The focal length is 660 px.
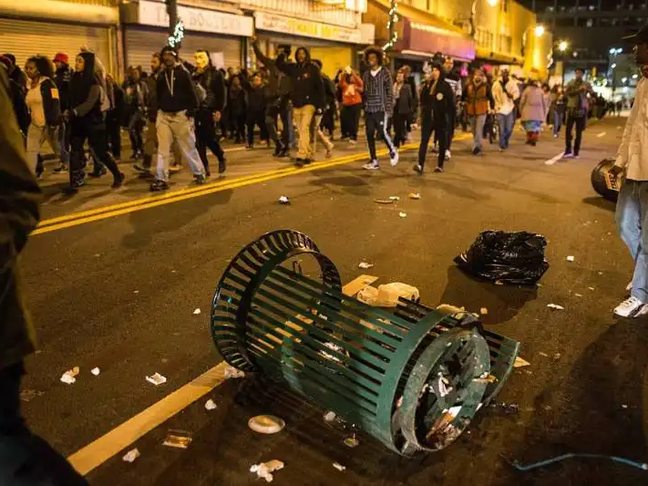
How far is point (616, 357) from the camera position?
417 centimetres

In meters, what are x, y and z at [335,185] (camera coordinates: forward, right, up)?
(10.35, 0.19, 0.90)

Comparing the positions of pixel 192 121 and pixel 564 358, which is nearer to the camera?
pixel 564 358

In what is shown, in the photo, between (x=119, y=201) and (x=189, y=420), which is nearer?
(x=189, y=420)

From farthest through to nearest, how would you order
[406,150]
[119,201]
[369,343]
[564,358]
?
[406,150], [119,201], [564,358], [369,343]

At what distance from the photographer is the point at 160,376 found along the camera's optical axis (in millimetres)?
3871

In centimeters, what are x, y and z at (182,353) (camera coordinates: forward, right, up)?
(418, -89, -70)

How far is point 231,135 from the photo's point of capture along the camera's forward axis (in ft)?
61.3

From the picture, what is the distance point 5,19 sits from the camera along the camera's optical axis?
14591mm

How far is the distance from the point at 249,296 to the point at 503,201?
6701mm

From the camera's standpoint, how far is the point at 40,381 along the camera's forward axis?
3.75m

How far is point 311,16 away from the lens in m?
25.5

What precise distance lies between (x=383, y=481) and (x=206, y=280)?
3091 millimetres

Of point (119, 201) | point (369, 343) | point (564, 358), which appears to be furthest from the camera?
point (119, 201)

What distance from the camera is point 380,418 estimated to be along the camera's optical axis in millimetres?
2710

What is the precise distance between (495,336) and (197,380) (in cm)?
170

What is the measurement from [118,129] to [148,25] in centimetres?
555

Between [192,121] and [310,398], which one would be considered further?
[192,121]

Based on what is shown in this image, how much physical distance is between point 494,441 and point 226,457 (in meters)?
1.29

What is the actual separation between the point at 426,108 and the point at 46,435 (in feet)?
31.5

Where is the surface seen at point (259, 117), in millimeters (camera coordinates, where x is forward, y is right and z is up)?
(16129, -1582, 3076)

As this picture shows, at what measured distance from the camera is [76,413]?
3.42m

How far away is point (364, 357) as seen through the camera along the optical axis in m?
2.82
